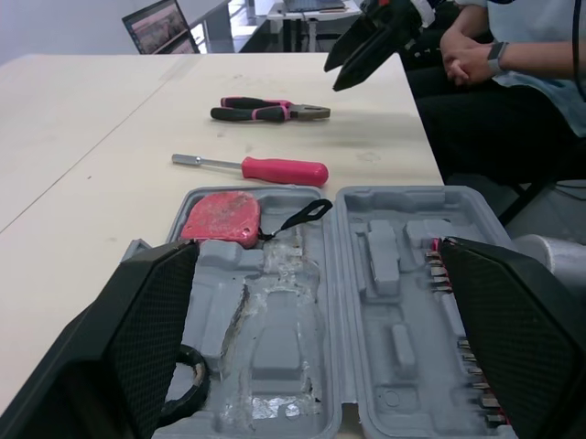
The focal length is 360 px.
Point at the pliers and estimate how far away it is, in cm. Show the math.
Pixel: (236, 109)
Opposite edges: (212, 108), (330, 111)
Size in the image = √((330 − 212)² + (111 − 108)²) = 118 px
Actual size ≈ 15.7 cm
Depth = focal length × actual size / size in the image = 360 × 15.7 / 118 = 47.9 cm
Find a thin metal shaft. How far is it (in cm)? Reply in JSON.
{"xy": [194, 160], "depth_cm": 39.1}
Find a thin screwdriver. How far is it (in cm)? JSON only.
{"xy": [269, 169], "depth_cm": 35.4}
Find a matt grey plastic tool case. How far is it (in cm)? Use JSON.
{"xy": [314, 320], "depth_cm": 22.1}
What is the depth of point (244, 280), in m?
0.248
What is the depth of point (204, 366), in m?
0.192
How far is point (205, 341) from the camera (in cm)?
20.3
